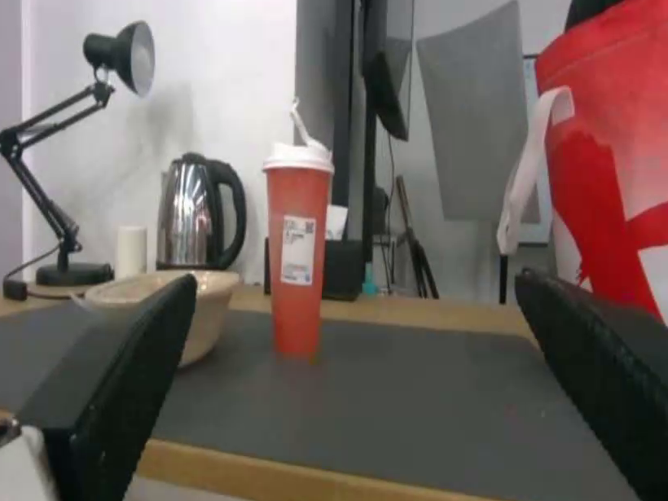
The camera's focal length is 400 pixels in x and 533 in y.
the surface at (97, 191) depth from viewpoint - 1093 millimeters
the surface at (134, 353) camera range - 86 millimeters
distance to the surface at (393, 484) minus distance to the surface at (50, 450) - 193 millimeters
